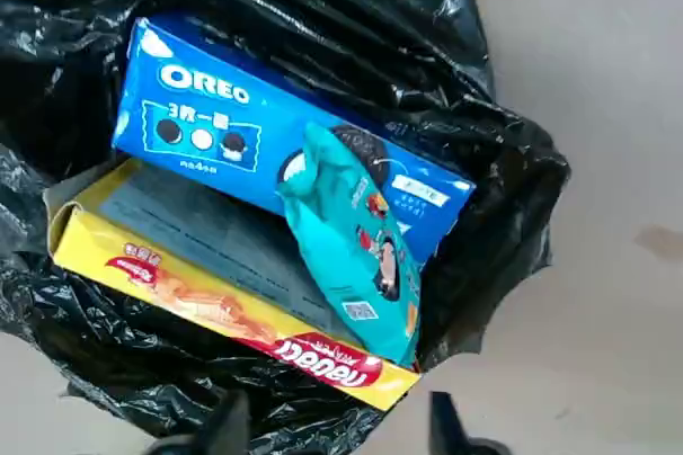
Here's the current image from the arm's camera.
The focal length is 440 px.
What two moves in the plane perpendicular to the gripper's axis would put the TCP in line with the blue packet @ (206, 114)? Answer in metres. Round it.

In the gripper's frame, pointing the fingers straight at the blue packet @ (206, 114) calls for a shift of 0.06 m left and 0.11 m up.

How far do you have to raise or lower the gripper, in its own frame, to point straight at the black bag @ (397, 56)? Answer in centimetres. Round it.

In the gripper's frame, the vertical correction needed to align with the black bag @ (397, 56) is 14 cm up.

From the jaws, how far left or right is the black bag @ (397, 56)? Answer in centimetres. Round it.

The side-to-side move that centers the gripper on the black bag @ (397, 56) is 2 cm right.

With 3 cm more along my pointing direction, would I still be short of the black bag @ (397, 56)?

Yes

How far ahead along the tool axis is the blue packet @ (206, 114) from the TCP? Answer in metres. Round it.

The blue packet @ (206, 114) lies ahead of the gripper tips, along the gripper axis, by 0.06 m.

